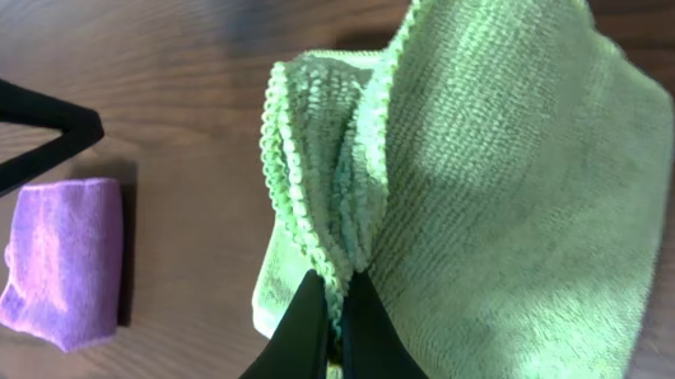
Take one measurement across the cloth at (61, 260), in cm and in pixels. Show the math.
True span ~ 12.2 cm
Opposite edges: (54, 344), (68, 180)
Span in pixels = sqrt((68 - 54)**2 + (344 - 180)**2) = 165 px
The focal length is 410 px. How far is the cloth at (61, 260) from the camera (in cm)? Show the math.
Depth = focal length * true span / span in pixels = 410 * 12.2 / 165 = 30.3 cm
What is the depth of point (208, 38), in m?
0.30
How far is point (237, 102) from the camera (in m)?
0.28
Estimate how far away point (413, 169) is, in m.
0.11
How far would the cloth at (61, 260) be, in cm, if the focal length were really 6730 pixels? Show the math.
Depth = focal length * true span / span in pixels = 6730 * 12.2 / 165 = 497.6 cm
